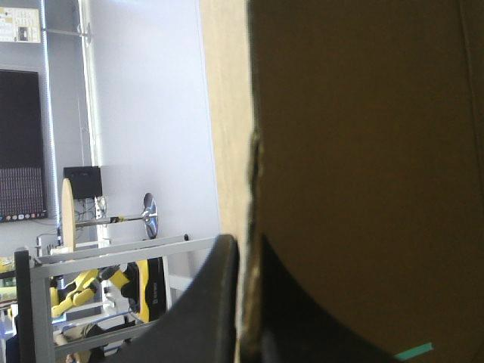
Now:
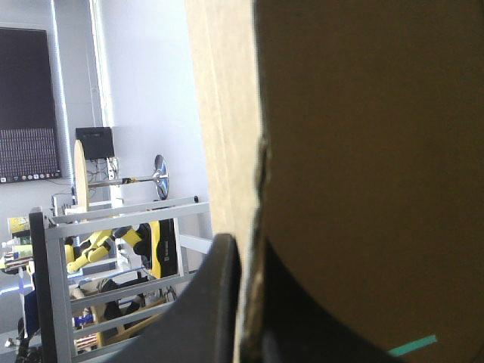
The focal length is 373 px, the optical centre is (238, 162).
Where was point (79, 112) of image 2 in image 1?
[68, 151]
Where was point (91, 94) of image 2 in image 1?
[80, 133]
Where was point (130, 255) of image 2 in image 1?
[117, 299]
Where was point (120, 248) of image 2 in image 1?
[106, 291]
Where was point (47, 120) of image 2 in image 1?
[34, 159]
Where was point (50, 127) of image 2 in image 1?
[37, 166]
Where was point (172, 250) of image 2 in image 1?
[160, 292]
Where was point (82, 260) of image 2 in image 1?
[66, 303]
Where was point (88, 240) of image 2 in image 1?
[73, 283]
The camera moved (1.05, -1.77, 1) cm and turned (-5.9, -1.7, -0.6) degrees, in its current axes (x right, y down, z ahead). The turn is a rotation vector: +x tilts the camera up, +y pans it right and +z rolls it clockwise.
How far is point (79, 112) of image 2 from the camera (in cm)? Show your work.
Same point in image 1: (68, 151)
Lens distortion: small
Without the rotation = (68, 151) rotated by (5.9, 1.7, 0.6) degrees = (80, 111)
Parallax in x = 80 - 79 = 1 px, too small to triangulate
Estimated depth: about 519.2 cm
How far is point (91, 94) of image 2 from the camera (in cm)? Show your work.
Same point in image 1: (80, 133)
Lens distortion: small
Without the rotation = (80, 133) rotated by (5.9, 1.7, 0.6) degrees = (91, 93)
Parallax in y = 93 - 94 = -1 px, too small to triangulate
Estimated depth: about 527.4 cm
